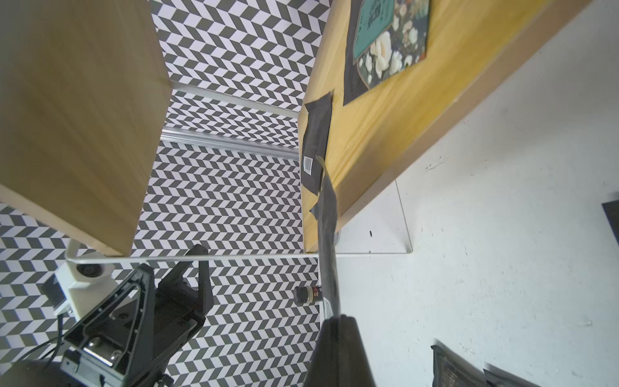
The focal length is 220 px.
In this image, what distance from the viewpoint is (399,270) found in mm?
329

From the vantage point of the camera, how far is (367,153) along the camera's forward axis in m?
0.12

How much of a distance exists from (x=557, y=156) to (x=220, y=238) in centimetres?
71.7

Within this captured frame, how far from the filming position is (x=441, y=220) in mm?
266

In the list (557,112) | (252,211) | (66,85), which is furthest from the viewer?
(252,211)

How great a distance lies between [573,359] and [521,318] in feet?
0.12

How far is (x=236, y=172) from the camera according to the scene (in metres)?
0.72

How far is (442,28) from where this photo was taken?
0.246 feet

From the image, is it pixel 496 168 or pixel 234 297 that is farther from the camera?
pixel 234 297

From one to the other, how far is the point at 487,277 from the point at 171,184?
76.2cm

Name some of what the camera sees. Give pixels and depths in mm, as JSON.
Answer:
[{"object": "green-faced tea bag", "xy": [390, 43], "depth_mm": 100}]

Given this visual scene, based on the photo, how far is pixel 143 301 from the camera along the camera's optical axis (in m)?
0.19

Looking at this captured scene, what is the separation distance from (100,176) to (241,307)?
0.58 meters

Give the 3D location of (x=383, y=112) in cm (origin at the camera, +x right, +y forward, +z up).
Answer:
(3.0, 10.7, 4.1)

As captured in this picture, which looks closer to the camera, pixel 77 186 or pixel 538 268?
pixel 77 186

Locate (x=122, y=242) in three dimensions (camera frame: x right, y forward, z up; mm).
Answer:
(-160, 172, -31)

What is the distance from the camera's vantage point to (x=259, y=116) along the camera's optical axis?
67.2 cm

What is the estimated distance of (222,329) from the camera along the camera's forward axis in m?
0.60
